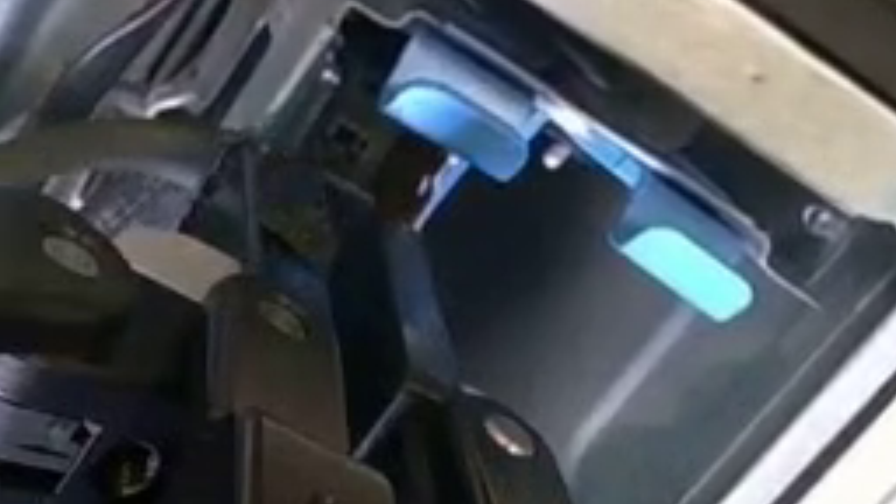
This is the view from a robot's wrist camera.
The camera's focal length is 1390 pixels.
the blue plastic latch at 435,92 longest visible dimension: 1.6 cm
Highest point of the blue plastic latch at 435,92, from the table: 15.6 cm
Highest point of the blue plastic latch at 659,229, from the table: 15.8 cm
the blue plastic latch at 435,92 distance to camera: 14.4 cm
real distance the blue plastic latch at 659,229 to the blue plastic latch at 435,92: 3.0 cm
